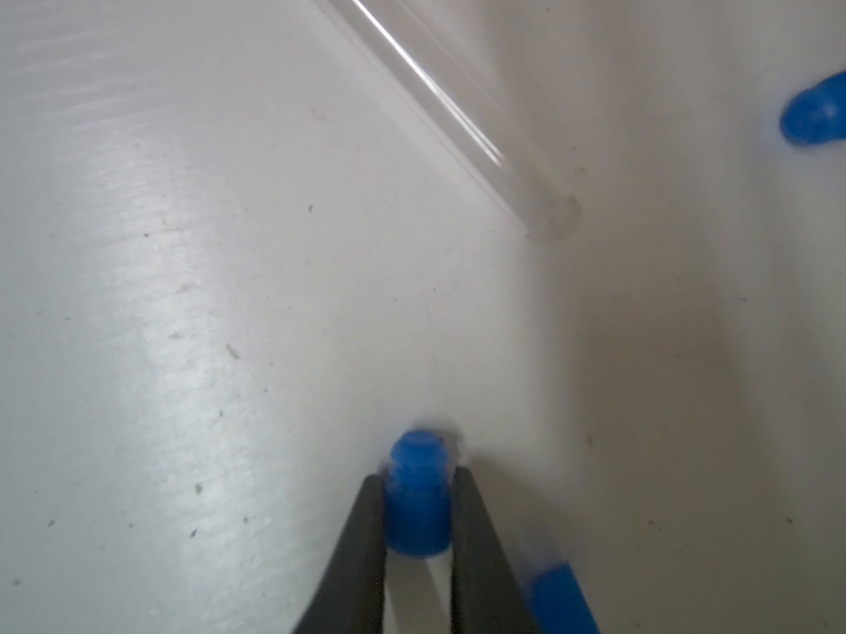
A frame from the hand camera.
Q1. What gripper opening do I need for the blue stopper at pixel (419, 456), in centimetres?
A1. 1.4 centimeters

